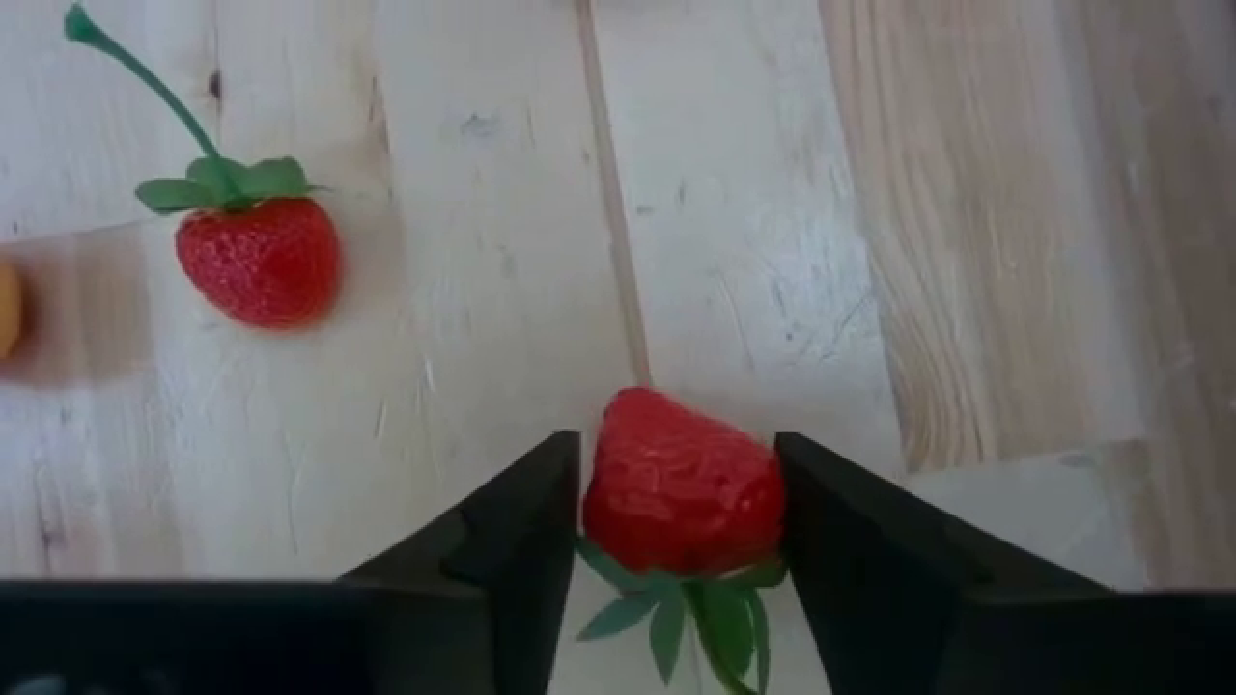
* **object width the red strawberry at 684,502:** 1.1 inches.
* **the long green stem at 692,607 camera range:** 4.4 inches.
* **the red strawberry at 684,502 depth value:** 3.6 inches.
